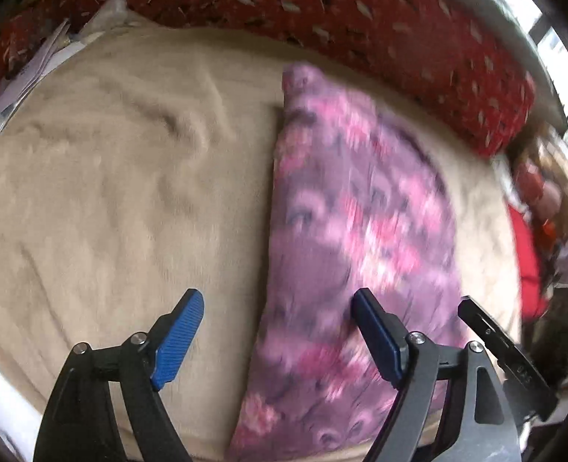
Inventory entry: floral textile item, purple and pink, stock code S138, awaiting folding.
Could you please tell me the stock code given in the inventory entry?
S138
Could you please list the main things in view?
Purple floral fabric, beige cloth, red patterned fabric, black gripper fingers
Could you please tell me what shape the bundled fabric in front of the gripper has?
It is a long, roughly oblong bundle with a rounded, narrower top end.
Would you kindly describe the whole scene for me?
A crumpled purple fabric item with a pink floral pattern lies on a wrinkled beige cloth surface. Red patterned fabric runs along the top, with more colourful material at the right edge. Black gripper fingers, one with a blue pad, reach in from the bottom.
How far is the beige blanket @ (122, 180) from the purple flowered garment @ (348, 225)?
16.6 cm
